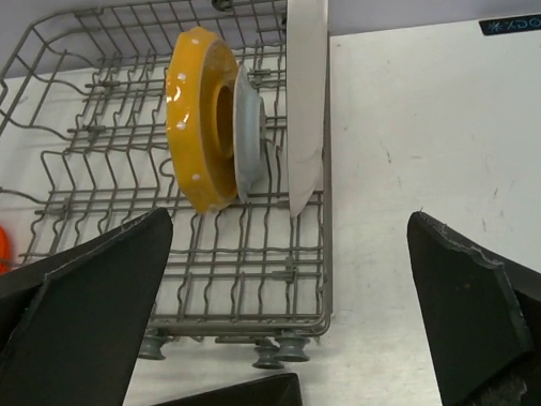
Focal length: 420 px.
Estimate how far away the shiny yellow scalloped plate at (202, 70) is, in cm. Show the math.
True size ~ 17.9 cm
Edge pixels: (201, 28), (201, 212)
Size in pixels = 212 - 28 = 184 px
Depth = focal length * true size / size in pixels = 420 * 17.9 / 184 = 40.9 cm
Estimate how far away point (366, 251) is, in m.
0.452
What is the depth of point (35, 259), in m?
0.492
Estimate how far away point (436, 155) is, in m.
0.504
